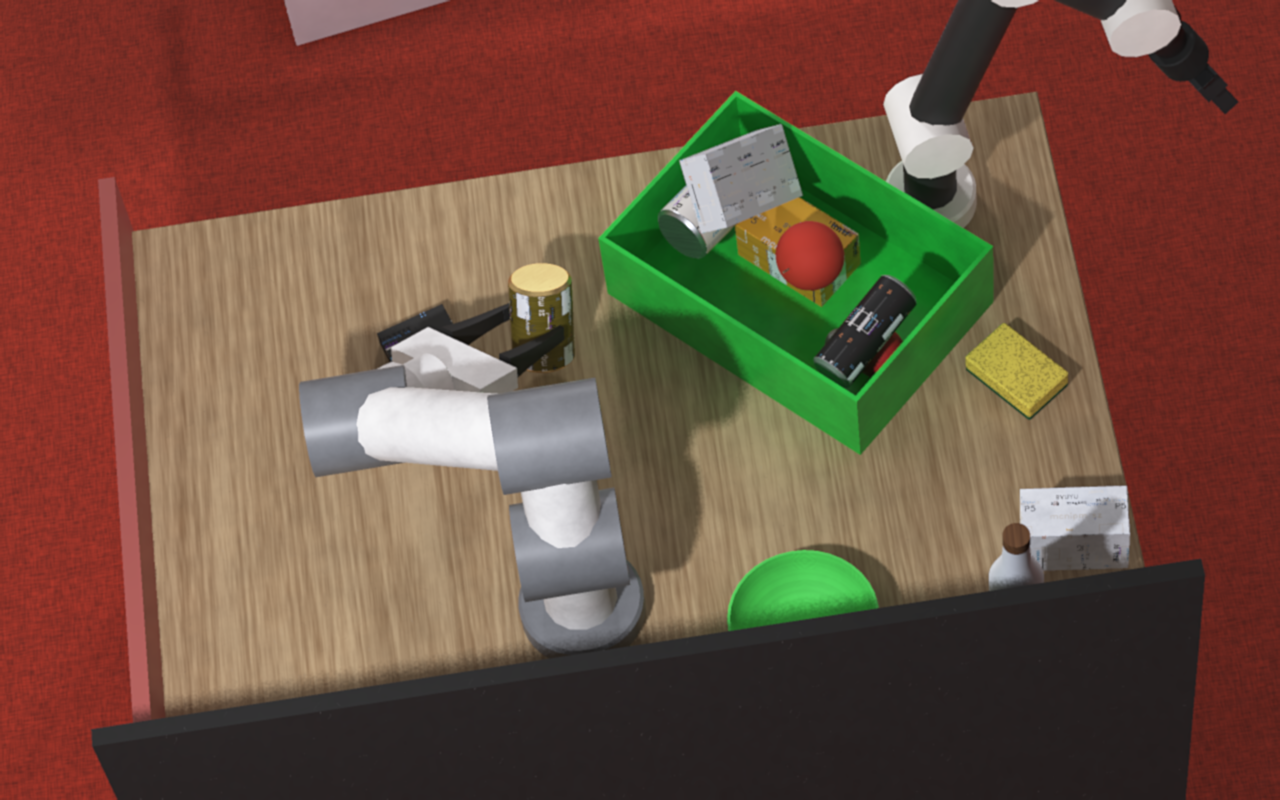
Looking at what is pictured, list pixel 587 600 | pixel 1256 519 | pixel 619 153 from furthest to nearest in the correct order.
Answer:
1. pixel 619 153
2. pixel 1256 519
3. pixel 587 600

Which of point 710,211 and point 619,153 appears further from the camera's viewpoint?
point 619,153

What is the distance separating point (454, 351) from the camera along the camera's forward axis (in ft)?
14.332

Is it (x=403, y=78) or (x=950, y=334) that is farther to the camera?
(x=403, y=78)

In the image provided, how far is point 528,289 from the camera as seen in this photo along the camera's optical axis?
173.28 inches

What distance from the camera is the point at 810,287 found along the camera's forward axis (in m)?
4.420

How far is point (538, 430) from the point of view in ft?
13.281

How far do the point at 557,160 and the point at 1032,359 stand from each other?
120.8 centimetres

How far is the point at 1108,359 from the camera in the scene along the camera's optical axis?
17.060 ft

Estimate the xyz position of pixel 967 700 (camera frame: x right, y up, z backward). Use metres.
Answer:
(0.349, -0.321, -4.066)

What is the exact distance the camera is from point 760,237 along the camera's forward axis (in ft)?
14.768

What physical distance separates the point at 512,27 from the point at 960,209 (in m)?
1.228

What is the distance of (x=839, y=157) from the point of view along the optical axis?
176.74 inches

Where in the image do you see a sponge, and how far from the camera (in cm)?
[1016, 371], 442.3 cm

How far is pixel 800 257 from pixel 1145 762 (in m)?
0.699

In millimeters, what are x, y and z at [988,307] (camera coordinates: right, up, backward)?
(412, 109, -4504)

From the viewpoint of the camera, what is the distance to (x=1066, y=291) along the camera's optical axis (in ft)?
14.789

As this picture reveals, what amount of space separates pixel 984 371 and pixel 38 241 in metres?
1.638
